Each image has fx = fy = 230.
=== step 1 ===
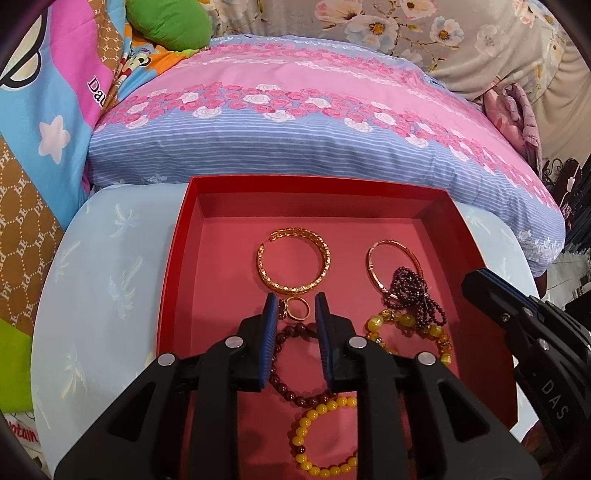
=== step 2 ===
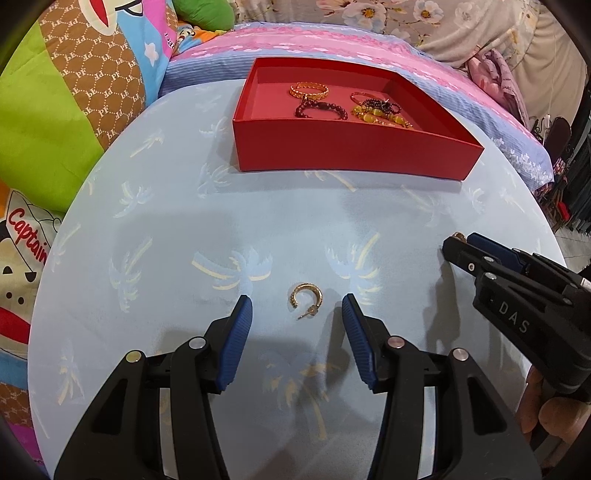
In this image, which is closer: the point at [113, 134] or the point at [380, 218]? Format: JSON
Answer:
{"estimate": "point at [380, 218]"}
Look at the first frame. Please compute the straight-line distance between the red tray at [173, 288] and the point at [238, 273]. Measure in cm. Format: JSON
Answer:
{"estimate_cm": 5.8}
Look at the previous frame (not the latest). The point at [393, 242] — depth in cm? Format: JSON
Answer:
{"estimate_cm": 20.2}
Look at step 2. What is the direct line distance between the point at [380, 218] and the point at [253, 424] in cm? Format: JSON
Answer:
{"estimate_cm": 16.1}
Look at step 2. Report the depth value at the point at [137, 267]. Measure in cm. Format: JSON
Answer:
{"estimate_cm": 13.0}
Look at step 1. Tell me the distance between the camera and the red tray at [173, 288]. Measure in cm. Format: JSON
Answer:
{"estimate_cm": 11.9}
